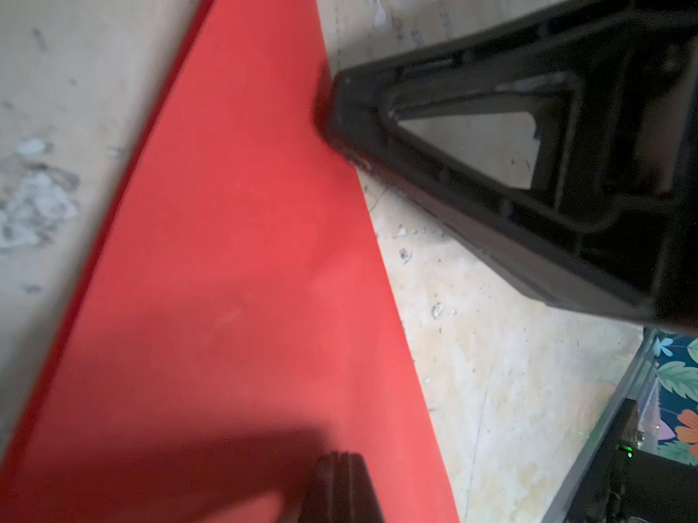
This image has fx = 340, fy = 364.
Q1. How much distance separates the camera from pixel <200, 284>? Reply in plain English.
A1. 7.6 centimeters.

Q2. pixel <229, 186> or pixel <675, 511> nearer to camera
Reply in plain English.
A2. That's pixel <229, 186>.

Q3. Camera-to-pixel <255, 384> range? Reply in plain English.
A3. I'd say 8.6 centimeters.

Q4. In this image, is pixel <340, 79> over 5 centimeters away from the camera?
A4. Yes

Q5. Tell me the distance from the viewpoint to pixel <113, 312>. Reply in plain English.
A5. The depth is 6.6 centimeters.

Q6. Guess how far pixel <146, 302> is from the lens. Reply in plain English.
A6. Pixel <146, 302> sits about 7.0 centimeters away.

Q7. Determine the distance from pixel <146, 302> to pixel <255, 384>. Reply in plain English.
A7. ~3.2 centimeters

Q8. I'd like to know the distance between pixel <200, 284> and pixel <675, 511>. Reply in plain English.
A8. I get 38.5 centimeters.

